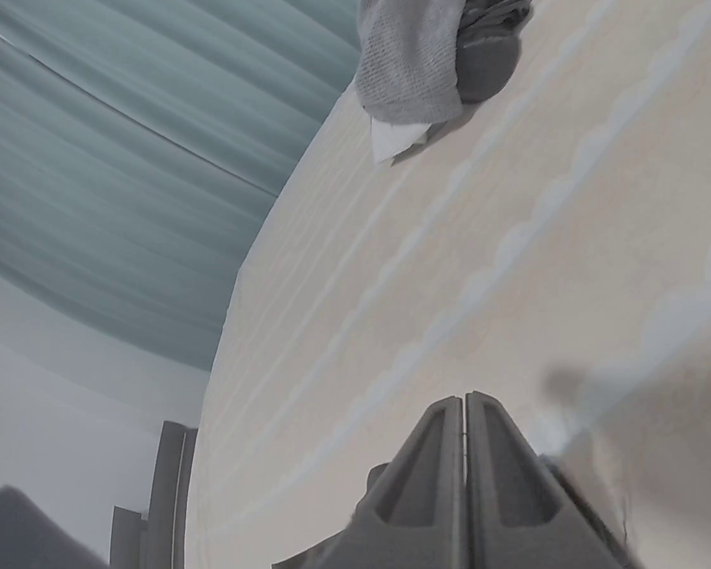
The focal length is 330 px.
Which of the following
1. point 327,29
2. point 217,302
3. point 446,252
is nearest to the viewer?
point 446,252

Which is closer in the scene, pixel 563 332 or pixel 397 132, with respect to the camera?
pixel 563 332

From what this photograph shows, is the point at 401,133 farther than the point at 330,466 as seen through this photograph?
Yes

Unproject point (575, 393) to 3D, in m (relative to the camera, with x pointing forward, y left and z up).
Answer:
(0.093, -0.071, -0.040)

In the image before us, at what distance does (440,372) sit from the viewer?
15.9cm

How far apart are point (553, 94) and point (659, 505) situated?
0.638 ft

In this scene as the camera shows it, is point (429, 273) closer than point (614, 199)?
No

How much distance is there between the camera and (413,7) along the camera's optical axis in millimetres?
187

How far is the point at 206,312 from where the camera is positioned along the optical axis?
7.636 feet

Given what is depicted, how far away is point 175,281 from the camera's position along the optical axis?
212.9 centimetres

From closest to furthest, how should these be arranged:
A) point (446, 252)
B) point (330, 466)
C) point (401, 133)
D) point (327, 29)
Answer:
point (446, 252)
point (330, 466)
point (401, 133)
point (327, 29)

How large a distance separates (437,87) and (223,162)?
1617 mm

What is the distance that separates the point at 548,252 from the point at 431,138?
17.9cm

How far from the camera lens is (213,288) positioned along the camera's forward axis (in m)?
2.16

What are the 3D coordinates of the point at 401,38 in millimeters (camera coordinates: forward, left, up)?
(190, -22, 169)

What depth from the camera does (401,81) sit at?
7.95 inches

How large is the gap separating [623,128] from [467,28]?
0.15 meters

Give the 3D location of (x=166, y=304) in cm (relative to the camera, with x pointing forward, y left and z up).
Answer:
(228.2, 132.9, -17.0)

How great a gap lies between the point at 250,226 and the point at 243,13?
3.431 ft

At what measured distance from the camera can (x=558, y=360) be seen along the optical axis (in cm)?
10.3

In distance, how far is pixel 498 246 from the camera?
5.84 inches

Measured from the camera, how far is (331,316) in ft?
1.01

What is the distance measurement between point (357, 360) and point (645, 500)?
7.53 inches
